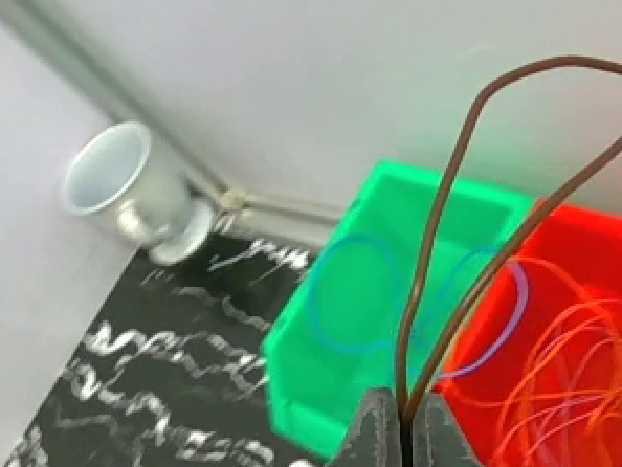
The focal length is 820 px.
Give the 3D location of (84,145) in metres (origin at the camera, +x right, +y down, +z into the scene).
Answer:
(-0.181, -0.070, 0.702)

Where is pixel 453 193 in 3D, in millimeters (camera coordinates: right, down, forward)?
(85, -23, 483)

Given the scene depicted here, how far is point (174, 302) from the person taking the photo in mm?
689

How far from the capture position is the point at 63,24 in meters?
0.64

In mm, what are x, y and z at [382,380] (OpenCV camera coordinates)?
(47, 97, 536)

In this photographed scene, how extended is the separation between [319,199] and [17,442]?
0.32 m

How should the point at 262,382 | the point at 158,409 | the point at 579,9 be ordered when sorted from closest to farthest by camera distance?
the point at 579,9
the point at 262,382
the point at 158,409

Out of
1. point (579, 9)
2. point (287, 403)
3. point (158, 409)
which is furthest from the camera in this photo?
point (158, 409)

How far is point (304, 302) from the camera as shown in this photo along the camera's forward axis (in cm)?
50.0

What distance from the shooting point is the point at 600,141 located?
1.407 ft

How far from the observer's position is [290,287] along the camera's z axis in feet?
2.06

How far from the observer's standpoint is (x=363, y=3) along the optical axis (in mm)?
436

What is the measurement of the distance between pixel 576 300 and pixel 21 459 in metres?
0.47

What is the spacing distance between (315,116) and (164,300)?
0.724 feet

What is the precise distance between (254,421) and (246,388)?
0.03 meters

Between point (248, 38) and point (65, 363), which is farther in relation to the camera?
point (65, 363)

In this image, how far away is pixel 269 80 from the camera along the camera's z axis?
1.853 feet

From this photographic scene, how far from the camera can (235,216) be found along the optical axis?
722 mm

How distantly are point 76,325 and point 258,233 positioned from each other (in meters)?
0.18

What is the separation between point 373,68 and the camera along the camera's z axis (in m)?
0.48

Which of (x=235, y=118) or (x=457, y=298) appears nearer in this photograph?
(x=457, y=298)

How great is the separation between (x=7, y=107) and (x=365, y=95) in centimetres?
29.2
